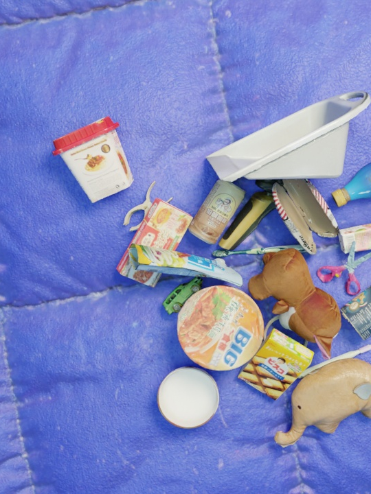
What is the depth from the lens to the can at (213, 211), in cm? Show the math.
Opposite edges: (234, 184), (199, 239)
True size across the line of sight ~ 11.9 cm
Size in pixels = sqrt((234 - 199)**2 + (239 - 184)**2) = 65 px
Focal length ~ 630 px
Distance from the camera = focal length * true size / size in pixels = 630 * 11.9 / 65 = 115.3 cm
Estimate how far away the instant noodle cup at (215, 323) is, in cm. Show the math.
Opposite edges: (176, 327), (264, 327)
True size across the line of sight ~ 15.8 cm
Size in pixels = 264 - 176 = 88 px
Distance from the camera = focal length * true size / size in pixels = 630 * 15.8 / 88 = 113.1 cm
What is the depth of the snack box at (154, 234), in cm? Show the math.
Opposite edges: (175, 206), (134, 281)
True size across the line of sight ~ 15.6 cm
Size in pixels = sqrt((175 - 134)**2 + (281 - 206)**2) = 85 px
Distance from the camera = focal length * true size / size in pixels = 630 * 15.6 / 85 = 115.6 cm
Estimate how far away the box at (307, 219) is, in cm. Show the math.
Opposite edges: (273, 184), (316, 252)
True size across the line of sight ~ 14.2 cm
Size in pixels = sqrt((316 - 273)**2 + (252 - 184)**2) = 80 px
Distance from the camera = focal length * true size / size in pixels = 630 * 14.2 / 80 = 111.8 cm
